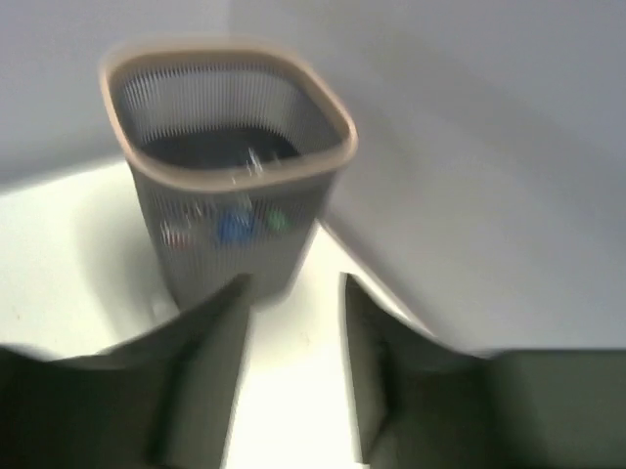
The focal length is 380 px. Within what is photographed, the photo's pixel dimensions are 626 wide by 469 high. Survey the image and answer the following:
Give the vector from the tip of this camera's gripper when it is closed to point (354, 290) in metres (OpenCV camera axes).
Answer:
(0.021, 0.001, -0.014)

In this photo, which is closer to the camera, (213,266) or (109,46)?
(213,266)

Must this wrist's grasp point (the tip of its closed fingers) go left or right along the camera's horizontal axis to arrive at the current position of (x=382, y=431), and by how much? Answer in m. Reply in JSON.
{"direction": "right", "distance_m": 0.021}

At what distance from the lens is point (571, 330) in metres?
0.472

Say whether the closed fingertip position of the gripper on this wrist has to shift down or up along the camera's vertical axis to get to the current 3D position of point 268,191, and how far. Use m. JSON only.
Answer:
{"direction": "up", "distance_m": 0.066}

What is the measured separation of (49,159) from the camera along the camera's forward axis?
2.374 feet

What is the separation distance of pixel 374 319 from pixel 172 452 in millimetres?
54

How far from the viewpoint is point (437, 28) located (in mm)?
455

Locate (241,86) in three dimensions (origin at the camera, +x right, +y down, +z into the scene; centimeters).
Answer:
(-10.3, -21.9, 54.2)

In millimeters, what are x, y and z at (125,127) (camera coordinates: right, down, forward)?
(-210, -126, 425)

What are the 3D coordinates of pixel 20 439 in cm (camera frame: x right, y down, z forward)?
(-3.1, 2.1, 4.0)

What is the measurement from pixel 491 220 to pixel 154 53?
0.470m

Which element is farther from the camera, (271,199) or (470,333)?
(470,333)

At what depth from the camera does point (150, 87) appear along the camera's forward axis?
1.558 ft

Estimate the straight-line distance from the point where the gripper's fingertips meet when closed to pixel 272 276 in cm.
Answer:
40.4

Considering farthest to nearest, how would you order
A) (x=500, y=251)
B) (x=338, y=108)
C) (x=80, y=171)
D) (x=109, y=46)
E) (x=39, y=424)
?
(x=80, y=171)
(x=109, y=46)
(x=500, y=251)
(x=338, y=108)
(x=39, y=424)

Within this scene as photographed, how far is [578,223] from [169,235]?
0.449 m

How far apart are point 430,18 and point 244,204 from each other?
12.68 inches

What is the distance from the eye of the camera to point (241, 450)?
0.472 metres

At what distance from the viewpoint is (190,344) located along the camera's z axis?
8.3cm

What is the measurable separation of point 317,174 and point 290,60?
0.206 m

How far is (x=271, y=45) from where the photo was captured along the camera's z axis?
708mm

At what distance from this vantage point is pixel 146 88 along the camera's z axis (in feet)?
1.545

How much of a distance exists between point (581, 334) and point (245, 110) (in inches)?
21.30

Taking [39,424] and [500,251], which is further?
[500,251]

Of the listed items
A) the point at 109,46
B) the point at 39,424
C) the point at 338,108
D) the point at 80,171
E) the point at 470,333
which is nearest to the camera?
the point at 39,424

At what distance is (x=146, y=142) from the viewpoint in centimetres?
50.9
